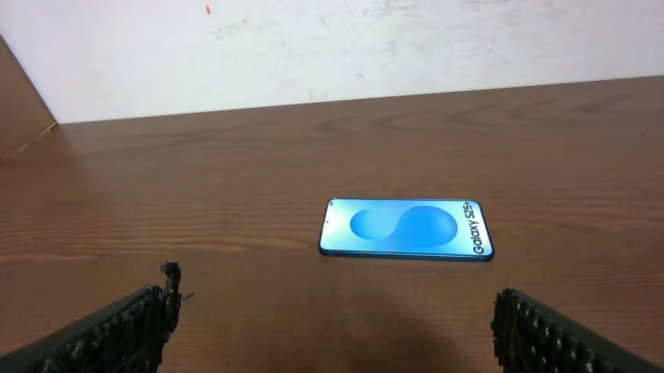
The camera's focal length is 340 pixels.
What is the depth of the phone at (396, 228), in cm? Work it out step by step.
Real size ~ 15.8 cm
Opposite edges: (323, 227), (488, 230)
Size in the image = sqrt((488 - 323)**2 + (230 - 227)**2) = 165 px
Depth = focal length * real size / size in the image = 340 * 15.8 / 165 = 32.6 cm
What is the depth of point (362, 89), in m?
0.599
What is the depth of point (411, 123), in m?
0.510
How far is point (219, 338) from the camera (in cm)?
25.8
